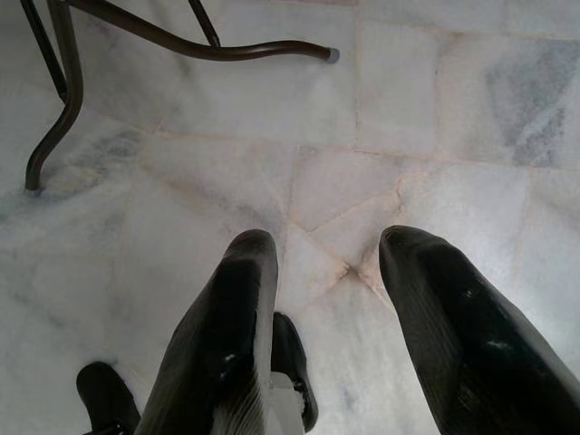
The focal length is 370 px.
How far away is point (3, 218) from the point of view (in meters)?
0.66

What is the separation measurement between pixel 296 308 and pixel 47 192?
497mm

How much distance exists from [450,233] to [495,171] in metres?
0.14

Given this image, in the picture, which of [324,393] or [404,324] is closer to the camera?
[404,324]

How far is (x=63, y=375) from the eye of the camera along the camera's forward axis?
2.025 feet

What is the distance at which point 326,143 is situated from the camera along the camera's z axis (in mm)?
661

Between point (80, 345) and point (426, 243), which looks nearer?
point (426, 243)

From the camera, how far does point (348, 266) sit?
24.85 inches

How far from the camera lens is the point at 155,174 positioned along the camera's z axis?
26.15 inches

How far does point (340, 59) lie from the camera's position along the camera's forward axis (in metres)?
0.69

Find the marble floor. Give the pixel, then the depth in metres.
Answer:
[435, 119], 0.670 metres

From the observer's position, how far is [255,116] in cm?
66.9

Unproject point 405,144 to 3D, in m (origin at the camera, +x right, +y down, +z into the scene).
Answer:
(0.209, -0.123, 0.664)

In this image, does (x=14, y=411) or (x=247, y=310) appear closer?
(x=247, y=310)

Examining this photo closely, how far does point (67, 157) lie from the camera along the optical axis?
26.49 inches

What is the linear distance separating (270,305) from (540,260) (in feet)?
2.33

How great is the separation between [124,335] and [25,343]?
0.17 metres

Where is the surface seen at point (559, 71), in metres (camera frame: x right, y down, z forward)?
(0.506, -0.265, 0.687)
